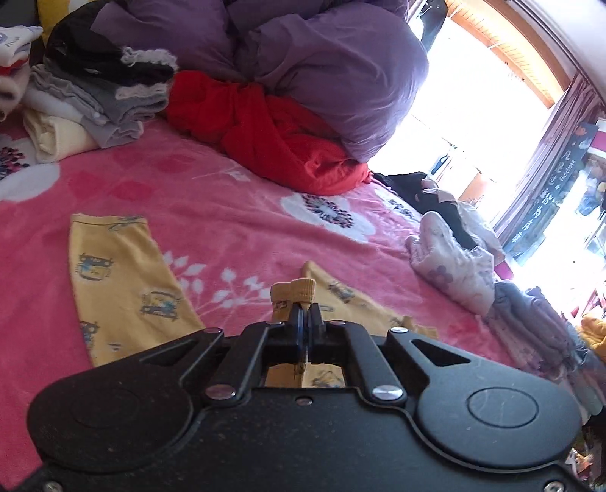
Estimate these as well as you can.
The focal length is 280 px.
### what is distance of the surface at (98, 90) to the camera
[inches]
9.4

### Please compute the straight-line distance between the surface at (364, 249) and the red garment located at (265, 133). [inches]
10.3

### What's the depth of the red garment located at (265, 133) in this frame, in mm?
463

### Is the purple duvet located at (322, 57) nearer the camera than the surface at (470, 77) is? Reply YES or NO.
YES

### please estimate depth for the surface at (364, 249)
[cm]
45.7

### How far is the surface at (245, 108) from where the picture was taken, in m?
0.468

